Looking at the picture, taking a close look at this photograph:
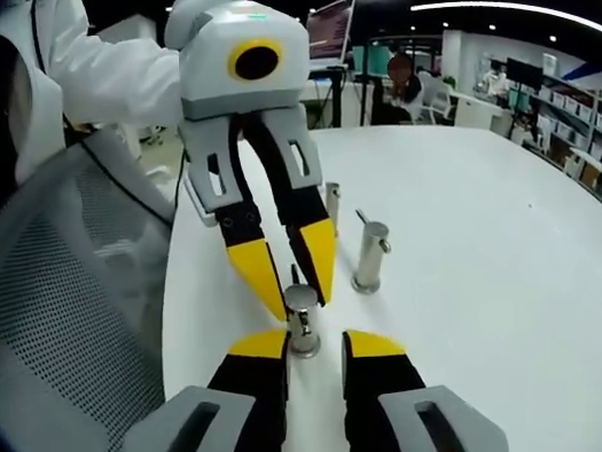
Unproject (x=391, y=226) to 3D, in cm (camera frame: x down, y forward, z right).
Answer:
(0.1, 28.2, 11.0)

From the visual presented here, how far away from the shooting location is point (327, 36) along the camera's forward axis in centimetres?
62.8

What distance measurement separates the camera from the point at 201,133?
5.03 inches

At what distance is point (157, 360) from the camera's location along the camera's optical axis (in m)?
0.181

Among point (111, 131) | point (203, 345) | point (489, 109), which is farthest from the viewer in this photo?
point (489, 109)

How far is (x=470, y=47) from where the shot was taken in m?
3.225

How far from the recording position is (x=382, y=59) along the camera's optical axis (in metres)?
1.508

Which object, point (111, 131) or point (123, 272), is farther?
point (111, 131)

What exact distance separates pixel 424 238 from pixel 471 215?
0.378ft

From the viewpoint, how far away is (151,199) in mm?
292

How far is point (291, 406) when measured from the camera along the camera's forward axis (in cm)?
13.1

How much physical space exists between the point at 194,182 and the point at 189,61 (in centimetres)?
6.7

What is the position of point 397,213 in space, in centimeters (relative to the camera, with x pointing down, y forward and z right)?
(-1.6, 30.2, 12.6)

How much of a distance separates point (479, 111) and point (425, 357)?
3.657 m

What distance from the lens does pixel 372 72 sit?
5.276 ft

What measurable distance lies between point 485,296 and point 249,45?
0.278 m

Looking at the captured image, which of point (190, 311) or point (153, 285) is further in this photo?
point (153, 285)

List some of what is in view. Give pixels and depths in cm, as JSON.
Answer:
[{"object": "held pin", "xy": [301, 316], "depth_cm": 13.1}]
